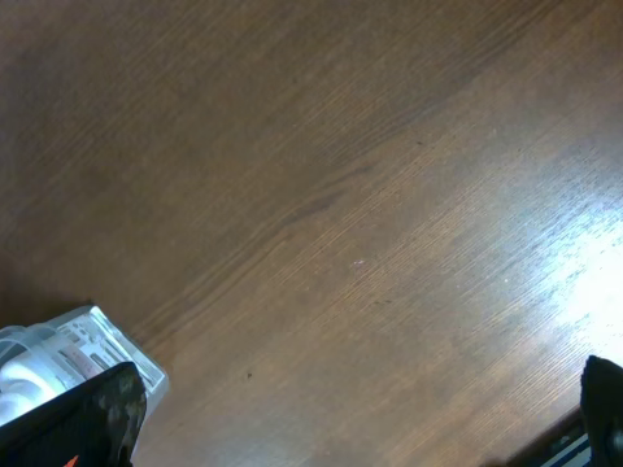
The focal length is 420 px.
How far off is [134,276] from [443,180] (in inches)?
11.71

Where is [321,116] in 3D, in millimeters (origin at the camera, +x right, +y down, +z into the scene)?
(9, -103, 368)

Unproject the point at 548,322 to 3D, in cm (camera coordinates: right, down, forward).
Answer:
(22.3, 8.4, 37.8)

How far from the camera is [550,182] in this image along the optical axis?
1.175 feet

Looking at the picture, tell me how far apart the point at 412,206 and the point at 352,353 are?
150 mm

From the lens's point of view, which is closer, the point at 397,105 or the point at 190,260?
the point at 397,105

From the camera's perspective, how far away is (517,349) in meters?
0.385

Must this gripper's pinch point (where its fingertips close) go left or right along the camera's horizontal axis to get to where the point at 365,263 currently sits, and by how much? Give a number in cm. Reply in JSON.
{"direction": "right", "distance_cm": 4.2}

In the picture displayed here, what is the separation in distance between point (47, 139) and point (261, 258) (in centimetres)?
21.8

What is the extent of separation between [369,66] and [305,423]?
0.340m

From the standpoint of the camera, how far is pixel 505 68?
0.347 metres

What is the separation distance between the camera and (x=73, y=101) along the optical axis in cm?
38.6

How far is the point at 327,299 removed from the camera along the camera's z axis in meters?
0.393

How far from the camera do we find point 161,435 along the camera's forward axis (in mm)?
430

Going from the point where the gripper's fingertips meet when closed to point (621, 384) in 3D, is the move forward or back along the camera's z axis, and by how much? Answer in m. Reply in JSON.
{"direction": "back", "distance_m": 0.020}

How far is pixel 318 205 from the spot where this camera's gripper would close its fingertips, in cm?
29.2

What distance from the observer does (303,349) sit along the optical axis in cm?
40.3

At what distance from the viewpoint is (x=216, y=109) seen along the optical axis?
37.6cm

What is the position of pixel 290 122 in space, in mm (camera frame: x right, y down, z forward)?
(-18, -97, 372)

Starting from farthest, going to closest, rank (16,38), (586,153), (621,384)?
(16,38) > (586,153) > (621,384)

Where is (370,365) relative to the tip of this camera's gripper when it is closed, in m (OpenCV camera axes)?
(0.049, 0.091, 0.305)

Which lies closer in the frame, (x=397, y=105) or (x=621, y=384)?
(x=621, y=384)

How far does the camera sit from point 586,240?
363 millimetres

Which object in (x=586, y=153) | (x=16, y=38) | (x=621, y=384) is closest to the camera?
(x=621, y=384)

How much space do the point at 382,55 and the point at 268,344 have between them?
0.925 ft

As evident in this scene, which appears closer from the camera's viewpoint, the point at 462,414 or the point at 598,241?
the point at 598,241

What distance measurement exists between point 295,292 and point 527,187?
231 millimetres
